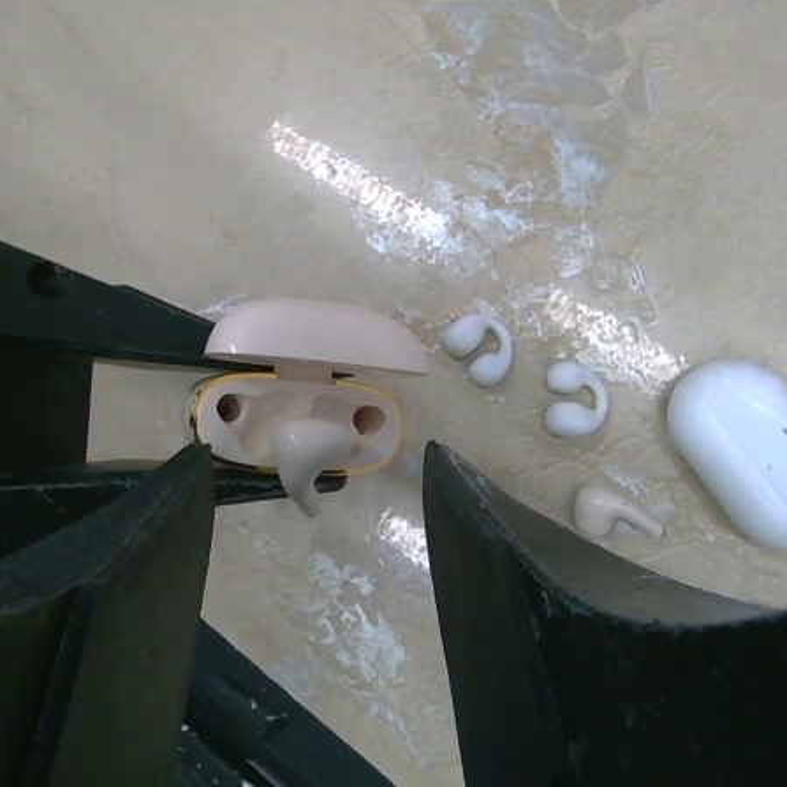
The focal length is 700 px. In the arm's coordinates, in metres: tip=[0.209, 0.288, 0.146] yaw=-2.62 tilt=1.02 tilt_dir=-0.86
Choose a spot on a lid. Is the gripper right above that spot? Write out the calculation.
Lid: pixel (337, 337)
Going straight down, the gripper lands at: (340, 458)
Error right in the image ≈ 0.005 m
Error up in the image ≈ 0.026 m
Image right, in the arm's axes = (cos(yaw), sin(yaw)) = (cos(-2.62), sin(-2.62)) = (-0.867, -0.498)
Image up, in the arm's axes = (-sin(yaw), cos(yaw)) = (0.498, -0.867)
Move = error right × image right + error up × image up = 0.005 × (-0.867, -0.498) + 0.026 × (0.498, -0.867) = (0.009, -0.025) m
New position = tip + move = (0.209, 0.288) + (0.009, -0.025) = (0.218, 0.263) m
Length of the move = √(0.009² + (-0.025)²) = 0.027 m
Lined up (within 0.02 m)? 0.027 ≥ 0.02, so no
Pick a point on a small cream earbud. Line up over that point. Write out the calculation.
Small cream earbud: pixel (599, 509)
Going straight down, the gripper lands at: (340, 458)
Error right in the image ≈ 0.066 m
Error up in the image ≈ -0.018 m
Image right, in the arm's axes = (cos(yaw), sin(yaw)) = (cos(-2.62), sin(-2.62)) = (-0.867, -0.498)
Image up, in the arm's axes = (-sin(yaw), cos(yaw)) = (0.498, -0.867)
Move = error right × image right + error up × image up = 0.066 × (-0.867, -0.498) + (-0.018) × (0.498, -0.867) = (-0.066, -0.017) m
New position = tip + move = (0.209, 0.288) + (-0.066, -0.017) = (0.143, 0.271) m
Length of the move = √((-0.066)² + (-0.017)²) = 0.068 m
Already lined up (within 0.02 m)? 0.068 ≥ 0.02, so no
